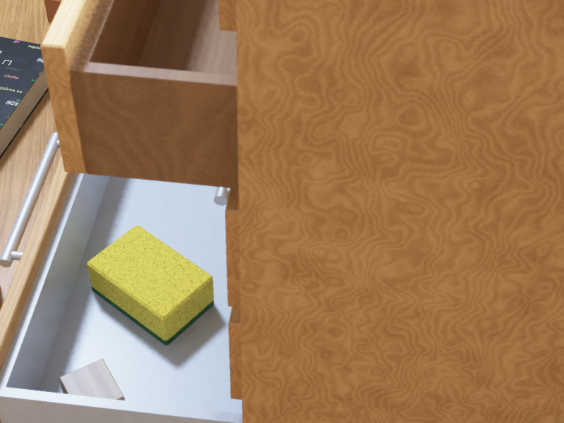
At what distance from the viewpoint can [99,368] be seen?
80.5cm

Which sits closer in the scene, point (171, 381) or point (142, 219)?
point (171, 381)

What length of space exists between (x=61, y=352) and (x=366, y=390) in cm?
32.5

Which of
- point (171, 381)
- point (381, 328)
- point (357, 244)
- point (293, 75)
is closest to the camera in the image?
point (293, 75)

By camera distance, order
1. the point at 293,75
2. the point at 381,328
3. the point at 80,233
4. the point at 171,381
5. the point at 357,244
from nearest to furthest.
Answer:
1. the point at 293,75
2. the point at 357,244
3. the point at 381,328
4. the point at 171,381
5. the point at 80,233

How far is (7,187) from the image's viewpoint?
100.3cm

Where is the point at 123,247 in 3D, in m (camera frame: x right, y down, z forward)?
(-0.141, 0.032, 0.875)

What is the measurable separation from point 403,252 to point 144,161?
0.15 meters

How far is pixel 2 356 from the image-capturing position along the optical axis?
74.6cm

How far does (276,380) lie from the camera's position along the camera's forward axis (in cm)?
63.1

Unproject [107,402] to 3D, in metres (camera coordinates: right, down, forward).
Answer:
(-0.130, 0.142, 0.729)

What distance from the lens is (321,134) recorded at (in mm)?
474

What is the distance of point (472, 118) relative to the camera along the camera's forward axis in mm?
456

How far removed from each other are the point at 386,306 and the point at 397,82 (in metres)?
0.16

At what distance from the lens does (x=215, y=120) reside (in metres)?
0.51

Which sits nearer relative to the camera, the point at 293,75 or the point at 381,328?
the point at 293,75

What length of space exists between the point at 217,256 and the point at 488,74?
51.9 centimetres

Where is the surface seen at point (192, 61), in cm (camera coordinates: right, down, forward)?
(-5.6, -9.4, 61.4)

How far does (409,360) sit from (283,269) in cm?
10.8

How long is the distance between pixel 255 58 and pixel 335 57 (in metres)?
0.04

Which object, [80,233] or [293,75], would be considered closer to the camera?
[293,75]

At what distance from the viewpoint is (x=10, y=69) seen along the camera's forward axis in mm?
1085

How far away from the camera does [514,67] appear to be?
0.43m
